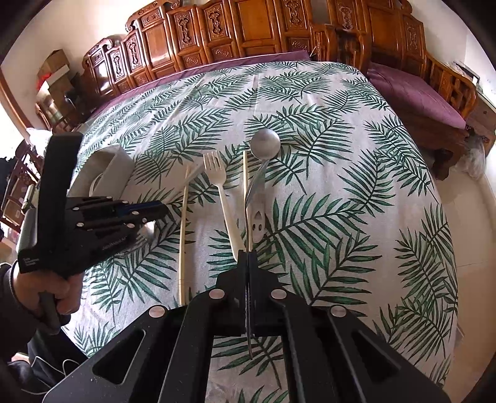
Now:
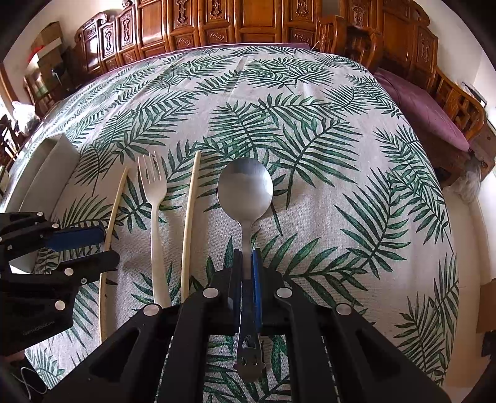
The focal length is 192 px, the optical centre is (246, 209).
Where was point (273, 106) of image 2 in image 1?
[288, 115]
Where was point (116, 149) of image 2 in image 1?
[172, 155]
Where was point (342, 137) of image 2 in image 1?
[339, 132]
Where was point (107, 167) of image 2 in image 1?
[168, 168]
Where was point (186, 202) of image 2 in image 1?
[241, 182]
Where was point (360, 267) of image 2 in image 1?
[359, 209]
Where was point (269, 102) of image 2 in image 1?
[284, 112]
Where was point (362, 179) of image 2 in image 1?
[355, 157]
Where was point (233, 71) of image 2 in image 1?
[251, 89]
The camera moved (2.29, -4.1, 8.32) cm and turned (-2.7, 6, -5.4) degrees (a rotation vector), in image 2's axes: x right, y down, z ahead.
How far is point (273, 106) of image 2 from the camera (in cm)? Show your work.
In image 1: (288, 115)
Lens distortion: too large to triangulate
Depth by eye ≈ 21.5 cm
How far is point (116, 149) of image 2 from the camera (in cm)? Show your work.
In image 1: (172, 155)
Lens distortion: too large to triangulate
Depth by eye ≈ 20.0 cm
